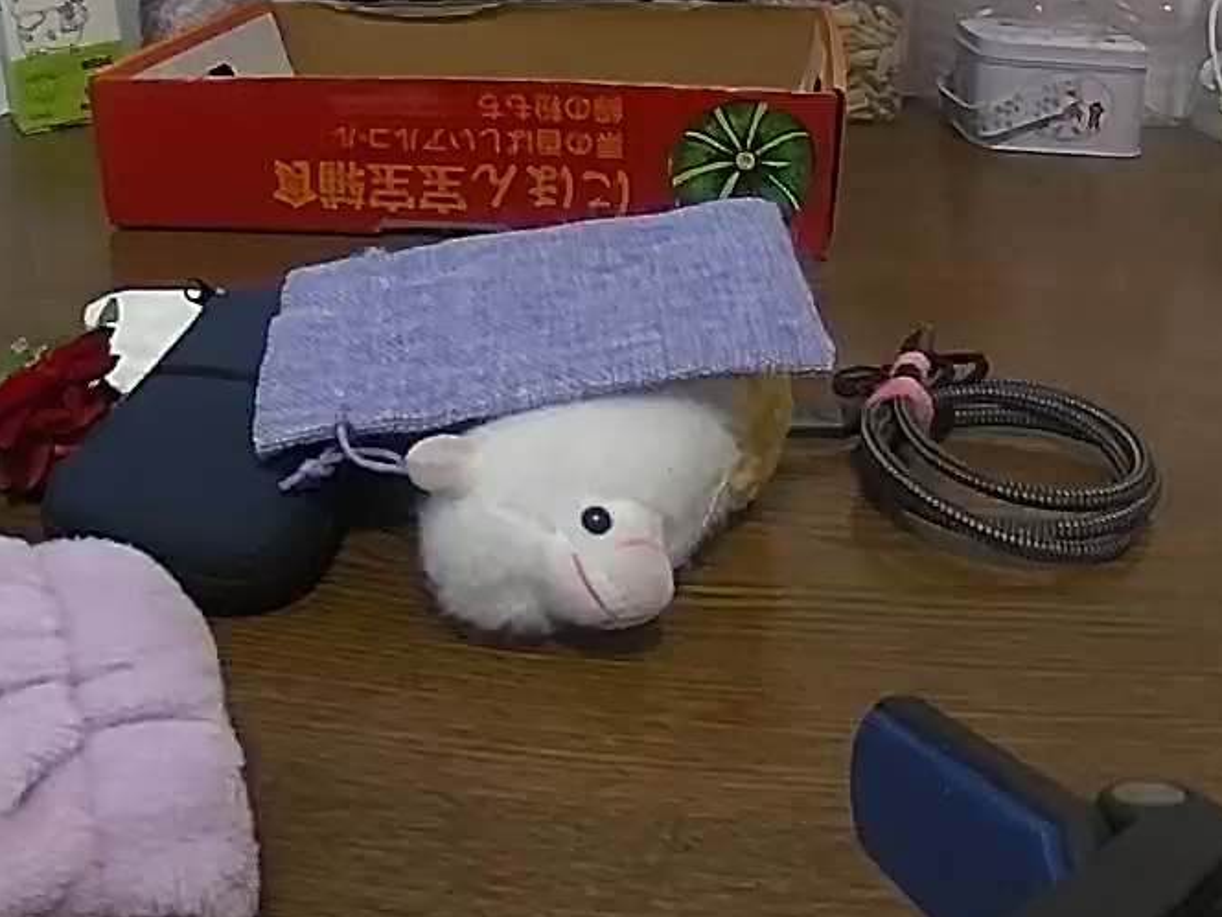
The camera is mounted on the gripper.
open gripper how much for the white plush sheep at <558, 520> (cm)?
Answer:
5.3
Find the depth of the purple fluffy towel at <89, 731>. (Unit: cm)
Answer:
22.5
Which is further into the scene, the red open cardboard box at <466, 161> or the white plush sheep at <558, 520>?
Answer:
red open cardboard box
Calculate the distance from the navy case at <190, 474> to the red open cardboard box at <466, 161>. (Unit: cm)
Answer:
26.3
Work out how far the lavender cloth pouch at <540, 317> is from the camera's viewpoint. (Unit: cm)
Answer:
34.8
